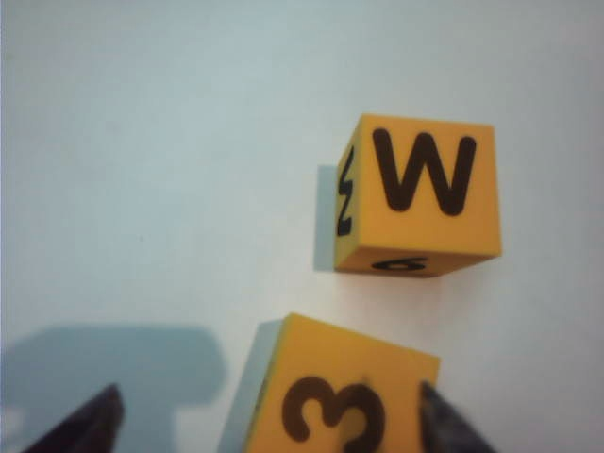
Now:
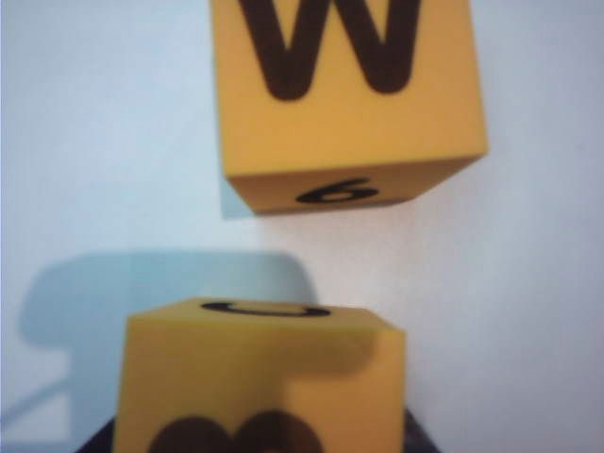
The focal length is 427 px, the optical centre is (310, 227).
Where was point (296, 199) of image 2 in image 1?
[372, 265]
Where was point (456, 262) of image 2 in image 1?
[463, 324]
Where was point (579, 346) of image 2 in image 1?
[538, 393]
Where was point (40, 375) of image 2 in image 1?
[176, 358]
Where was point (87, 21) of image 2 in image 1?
[243, 129]
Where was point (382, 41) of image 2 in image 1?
[450, 189]
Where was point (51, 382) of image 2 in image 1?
[183, 365]
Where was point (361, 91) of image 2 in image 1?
[437, 212]
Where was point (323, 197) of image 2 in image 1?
[389, 266]
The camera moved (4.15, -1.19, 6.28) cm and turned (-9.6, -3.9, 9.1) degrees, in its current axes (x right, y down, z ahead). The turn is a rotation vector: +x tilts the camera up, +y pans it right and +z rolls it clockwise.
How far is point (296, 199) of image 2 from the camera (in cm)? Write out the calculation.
In image 1: (372, 265)
Lens distortion: small
Corrected for the turn = (372, 265) rotated by (9.6, 3.9, -9.1) degrees = (402, 181)
Parallax in x = 402 − 296 = 106 px
Pixels from centre = 402 − 310 = 92 px
Depth = (focal length × move right − pixels from centre × move ahead) ÷ parallax = (427 × 4.15 − 92 × 6.28) ÷ 106 = (1772.05 − 577.76) ÷ 106 = 1194.29 ÷ 106 = 11.3 cm
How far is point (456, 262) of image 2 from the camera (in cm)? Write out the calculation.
In image 1: (463, 324)
Lens distortion: small
Corrected for the turn = (463, 324) rotated by (9.6, 3.9, -9.1) degrees = (501, 225)
Parallax in x = 501 − 456 = 45 px
Pixels from centre = 501 − 310 = 191 px
Depth = (focal length × move right − pixels from centre × move ahead) ÷ parallax = (427 × 4.15 − 191 × 6.28) ÷ 45 = (1772.05 − 1199.48) ÷ 45 = 572.57 ÷ 45 = 12.7 cm
